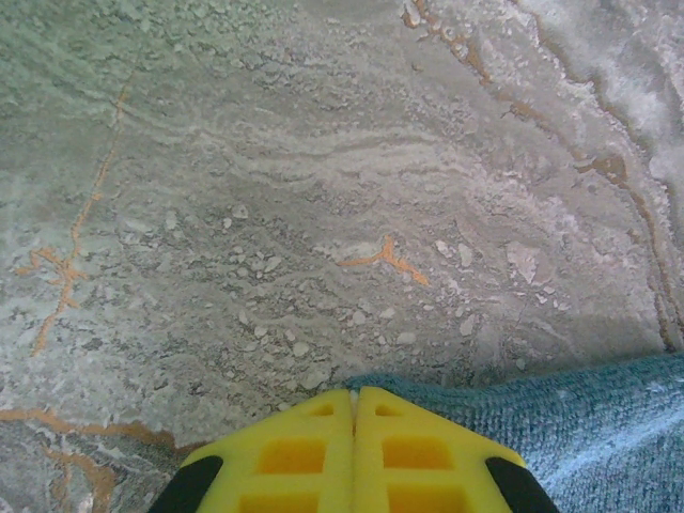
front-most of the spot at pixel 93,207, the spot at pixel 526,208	The spot at pixel 93,207
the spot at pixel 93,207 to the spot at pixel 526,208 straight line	9.5 cm
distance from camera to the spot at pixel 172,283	8.5 cm
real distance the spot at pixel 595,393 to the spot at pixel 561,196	4.8 cm
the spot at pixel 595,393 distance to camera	9.8 cm
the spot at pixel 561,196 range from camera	10.4 cm
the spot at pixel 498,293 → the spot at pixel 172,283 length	7.4 cm
